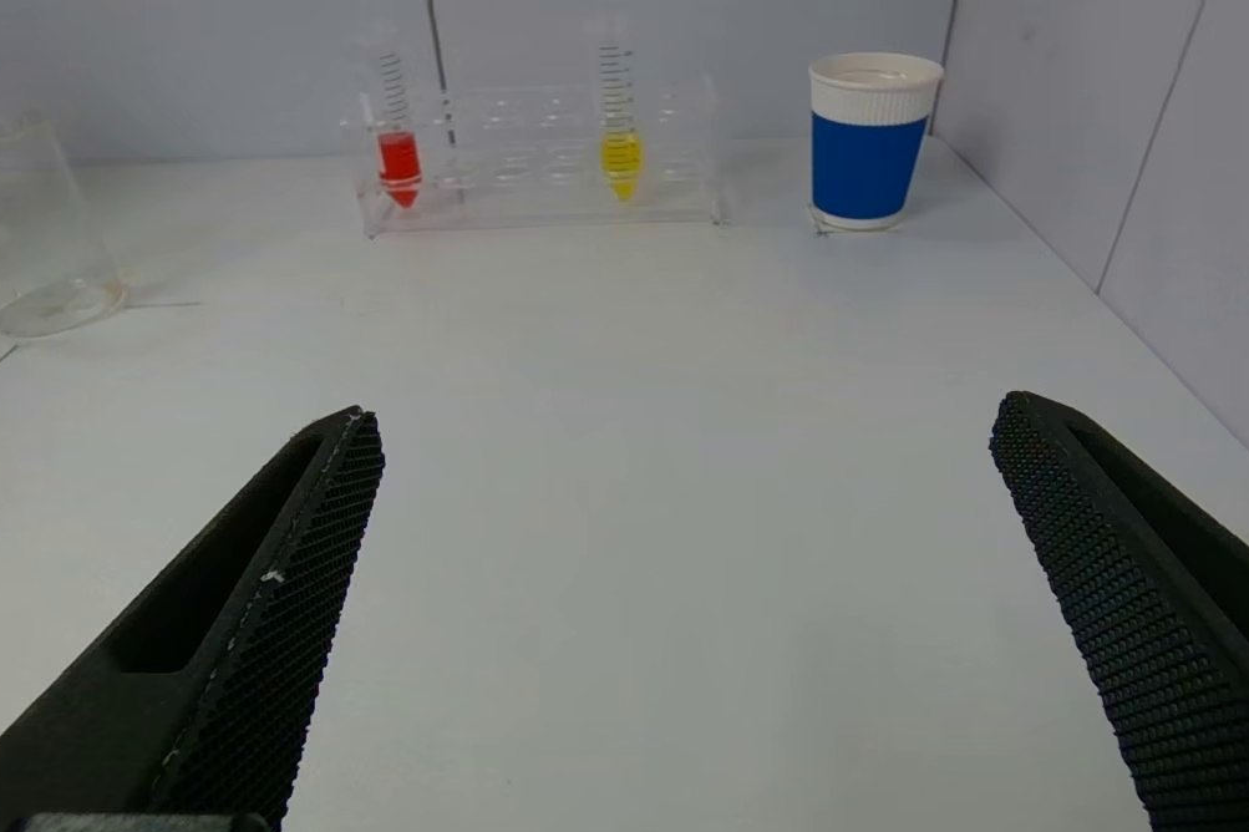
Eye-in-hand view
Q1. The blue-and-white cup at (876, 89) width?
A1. ~6.4 centimeters

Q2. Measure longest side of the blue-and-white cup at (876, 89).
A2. ~11.1 centimeters

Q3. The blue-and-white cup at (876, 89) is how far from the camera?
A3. ~45.4 centimeters

